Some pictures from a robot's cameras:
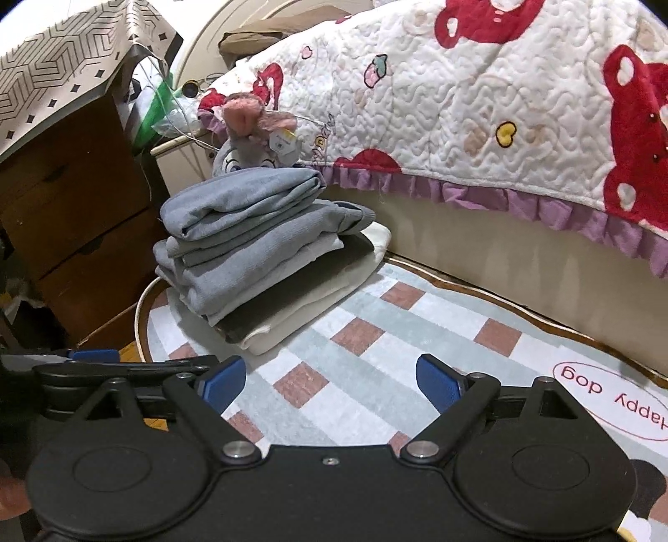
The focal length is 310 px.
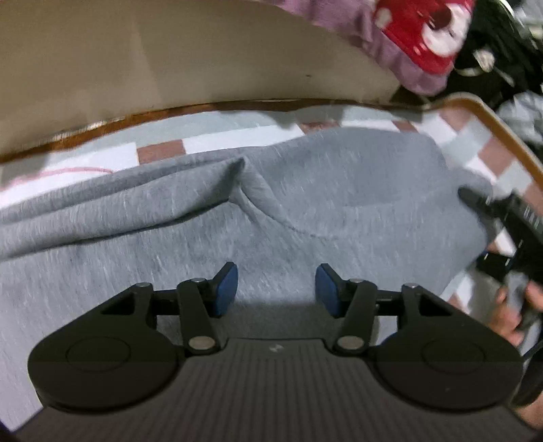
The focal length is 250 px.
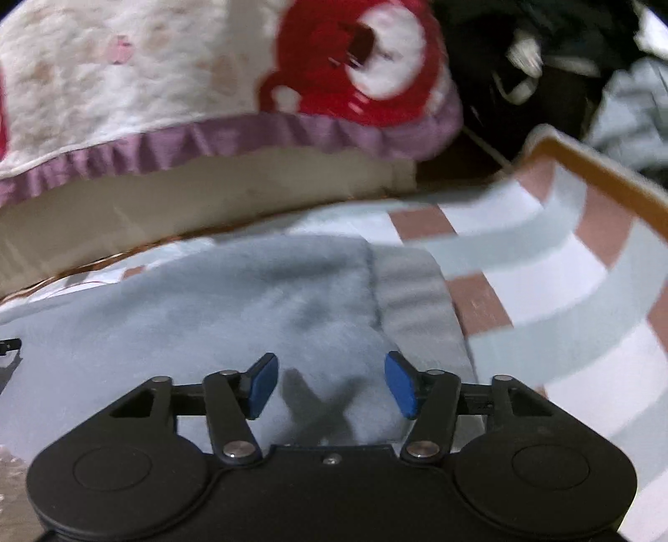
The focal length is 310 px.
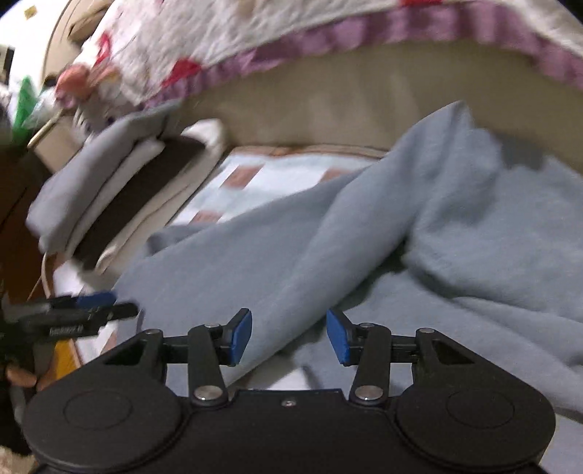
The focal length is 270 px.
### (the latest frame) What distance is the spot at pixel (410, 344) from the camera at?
0.085 meters.

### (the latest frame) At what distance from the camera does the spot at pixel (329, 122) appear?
0.422 meters.

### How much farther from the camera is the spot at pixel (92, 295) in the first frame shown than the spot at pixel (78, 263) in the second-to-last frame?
0.151 meters.

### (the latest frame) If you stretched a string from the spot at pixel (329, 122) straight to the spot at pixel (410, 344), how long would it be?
0.422 meters.

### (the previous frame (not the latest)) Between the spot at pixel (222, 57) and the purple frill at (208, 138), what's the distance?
0.094 meters.

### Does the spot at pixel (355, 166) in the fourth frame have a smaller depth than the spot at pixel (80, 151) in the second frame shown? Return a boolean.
False

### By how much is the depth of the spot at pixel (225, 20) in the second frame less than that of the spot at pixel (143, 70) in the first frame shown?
0.434 meters.

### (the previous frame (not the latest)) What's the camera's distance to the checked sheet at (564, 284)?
0.249 meters.

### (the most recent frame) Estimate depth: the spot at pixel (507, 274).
0.183 meters.

